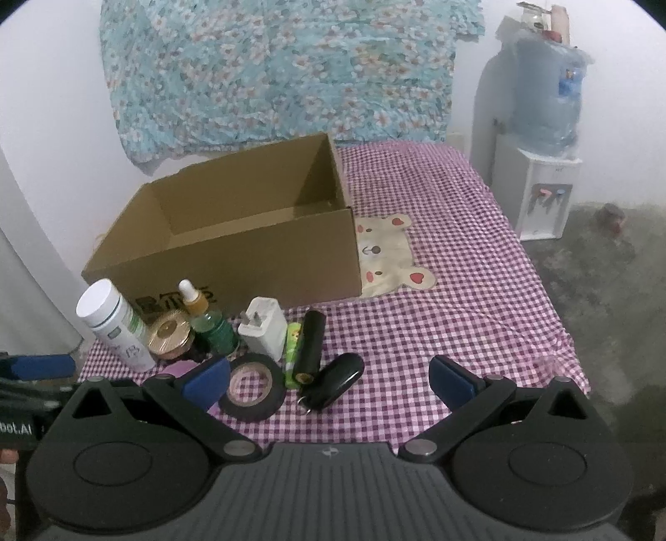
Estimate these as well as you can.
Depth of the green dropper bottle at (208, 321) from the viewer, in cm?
26.7
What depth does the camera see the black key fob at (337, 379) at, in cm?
25.0
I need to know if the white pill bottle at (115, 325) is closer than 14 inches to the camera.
yes
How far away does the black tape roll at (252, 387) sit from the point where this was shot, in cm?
26.7
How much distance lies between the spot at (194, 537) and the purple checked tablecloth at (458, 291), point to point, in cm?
32.1
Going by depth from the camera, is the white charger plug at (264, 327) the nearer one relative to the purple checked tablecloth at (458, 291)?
yes
